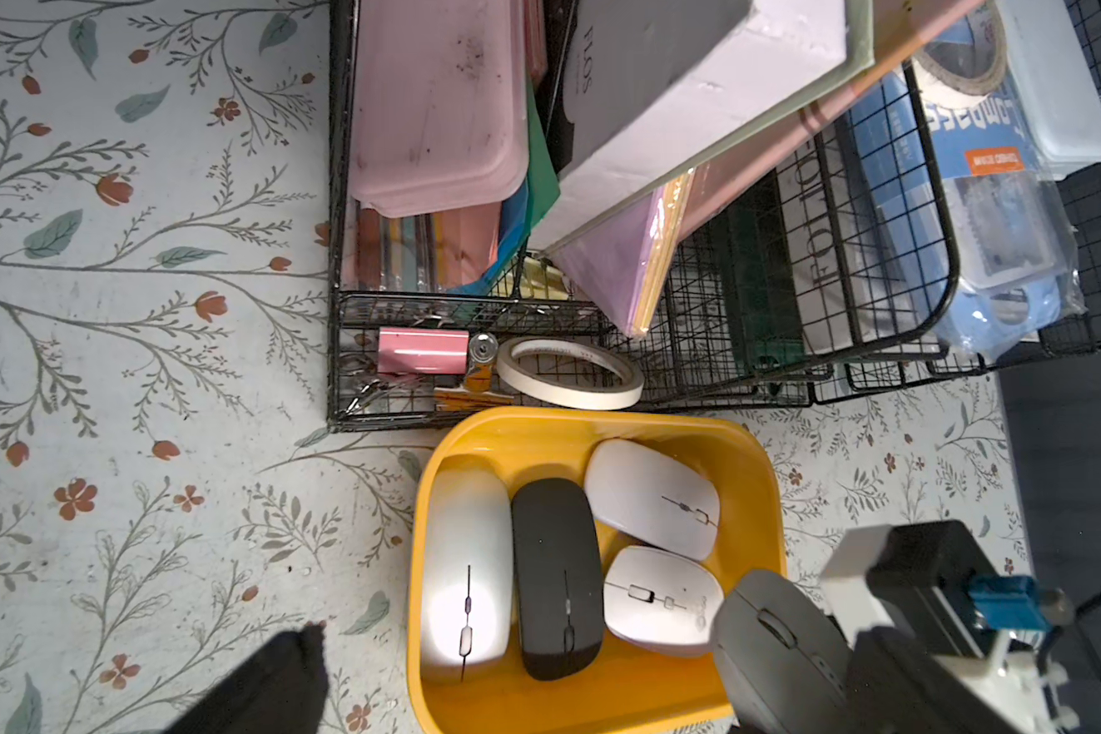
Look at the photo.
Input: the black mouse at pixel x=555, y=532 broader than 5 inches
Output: No.
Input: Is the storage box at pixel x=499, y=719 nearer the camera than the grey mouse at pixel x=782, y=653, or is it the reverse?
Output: The grey mouse.
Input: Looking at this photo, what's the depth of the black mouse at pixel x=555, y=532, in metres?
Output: 0.346 metres.
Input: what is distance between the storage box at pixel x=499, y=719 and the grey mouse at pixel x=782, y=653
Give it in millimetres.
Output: 154 millimetres.
